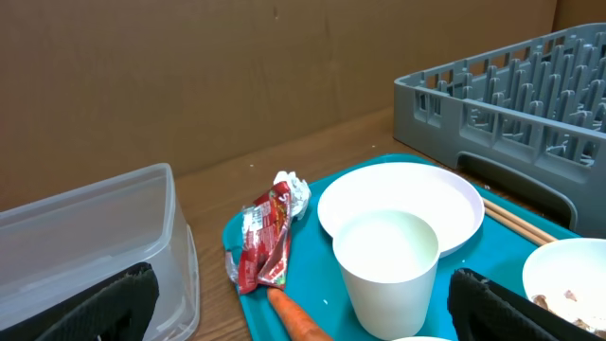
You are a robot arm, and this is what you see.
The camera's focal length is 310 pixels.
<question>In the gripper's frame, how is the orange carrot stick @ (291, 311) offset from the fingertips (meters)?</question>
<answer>0.011 meters left, then 0.158 meters down, then 0.118 meters forward</answer>
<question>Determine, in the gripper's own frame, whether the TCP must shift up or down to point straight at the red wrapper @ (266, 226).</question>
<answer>down</answer>
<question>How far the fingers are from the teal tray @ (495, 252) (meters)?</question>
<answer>about 0.288 meters</answer>
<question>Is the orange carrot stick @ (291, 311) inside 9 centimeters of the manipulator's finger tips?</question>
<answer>no</answer>
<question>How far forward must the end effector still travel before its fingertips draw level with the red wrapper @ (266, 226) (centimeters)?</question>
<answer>about 23.0 centimeters</answer>
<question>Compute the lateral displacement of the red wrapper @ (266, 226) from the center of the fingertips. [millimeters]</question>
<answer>44 millimeters left</answer>
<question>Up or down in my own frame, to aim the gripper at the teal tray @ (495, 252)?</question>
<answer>down</answer>
